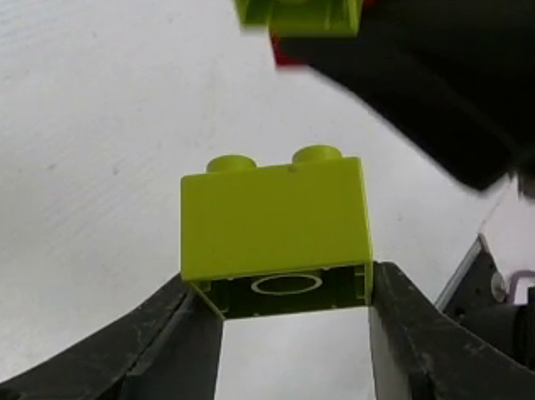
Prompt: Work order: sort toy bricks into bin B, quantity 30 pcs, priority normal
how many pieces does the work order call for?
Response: The work order calls for 30 pieces.

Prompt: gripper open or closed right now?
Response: Partly closed

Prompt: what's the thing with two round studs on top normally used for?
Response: Building toy models

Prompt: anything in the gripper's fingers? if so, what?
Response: A lime green toy brick

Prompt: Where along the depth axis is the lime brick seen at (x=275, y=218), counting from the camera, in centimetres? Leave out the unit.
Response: 12.6

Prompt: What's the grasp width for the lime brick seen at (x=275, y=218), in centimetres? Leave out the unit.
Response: 3.6

